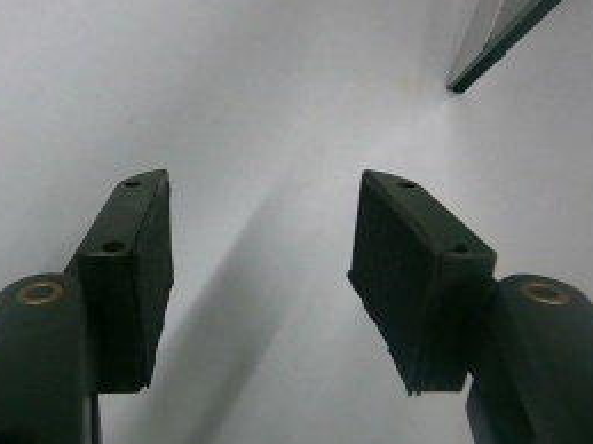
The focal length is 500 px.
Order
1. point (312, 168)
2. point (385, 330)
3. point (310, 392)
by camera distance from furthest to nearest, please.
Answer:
1. point (312, 168)
2. point (310, 392)
3. point (385, 330)

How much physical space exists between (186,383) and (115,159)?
0.066 m

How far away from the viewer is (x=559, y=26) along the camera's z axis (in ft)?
0.637

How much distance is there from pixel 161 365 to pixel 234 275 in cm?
3.1

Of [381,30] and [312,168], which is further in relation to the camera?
[381,30]

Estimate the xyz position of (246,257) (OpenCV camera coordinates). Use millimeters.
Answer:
(-14, 10, 139)

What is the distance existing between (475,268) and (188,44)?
11.6 centimetres

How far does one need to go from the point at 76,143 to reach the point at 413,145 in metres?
0.103

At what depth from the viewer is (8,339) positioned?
0.062 meters

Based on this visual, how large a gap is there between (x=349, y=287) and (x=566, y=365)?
80 mm

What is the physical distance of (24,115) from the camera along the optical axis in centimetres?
13.6

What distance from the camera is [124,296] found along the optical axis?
0.077m

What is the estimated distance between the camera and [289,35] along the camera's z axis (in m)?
0.166

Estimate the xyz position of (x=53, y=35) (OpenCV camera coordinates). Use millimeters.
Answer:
(-75, -58, 146)

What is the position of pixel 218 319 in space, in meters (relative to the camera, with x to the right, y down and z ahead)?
(-0.021, 0.026, 0.132)

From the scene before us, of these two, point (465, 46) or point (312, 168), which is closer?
point (312, 168)

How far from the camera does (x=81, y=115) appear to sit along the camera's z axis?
140 millimetres

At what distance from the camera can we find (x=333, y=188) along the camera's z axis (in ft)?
0.498

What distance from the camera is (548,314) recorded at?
7.5 centimetres

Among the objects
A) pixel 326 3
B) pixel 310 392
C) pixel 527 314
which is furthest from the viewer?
pixel 326 3

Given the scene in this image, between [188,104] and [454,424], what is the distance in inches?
4.65

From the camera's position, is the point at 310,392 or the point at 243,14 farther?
the point at 243,14

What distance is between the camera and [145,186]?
10.1 cm
